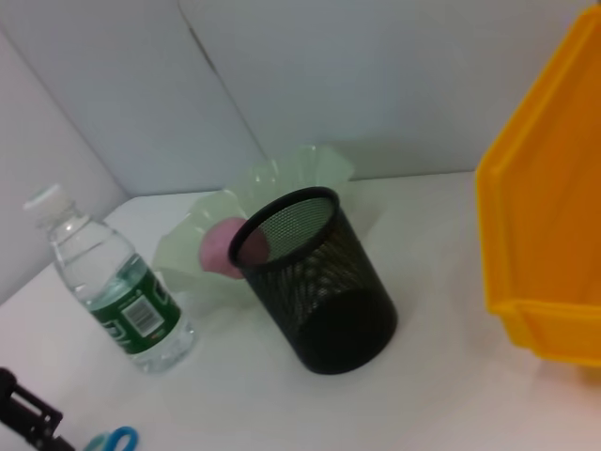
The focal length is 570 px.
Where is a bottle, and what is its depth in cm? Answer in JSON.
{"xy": [99, 265], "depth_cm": 44.8}
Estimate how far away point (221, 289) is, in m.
0.50
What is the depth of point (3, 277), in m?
0.86
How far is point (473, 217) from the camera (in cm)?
45.7
